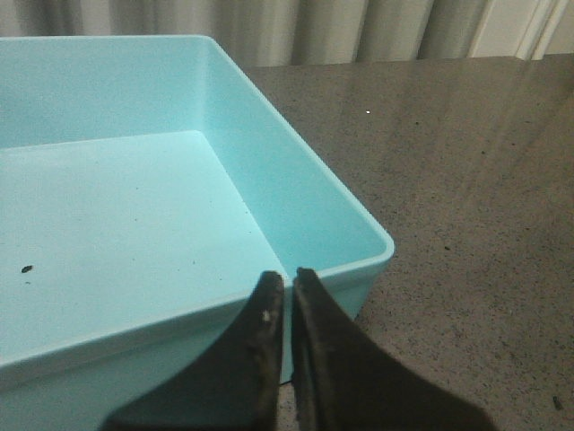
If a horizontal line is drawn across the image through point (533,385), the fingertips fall above it.
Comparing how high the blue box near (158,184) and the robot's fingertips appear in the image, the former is higher.
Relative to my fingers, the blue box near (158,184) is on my left.
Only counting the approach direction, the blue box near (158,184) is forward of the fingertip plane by 26.8 cm.
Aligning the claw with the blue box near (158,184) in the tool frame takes 10.8 cm to the left and 5.2 cm down.
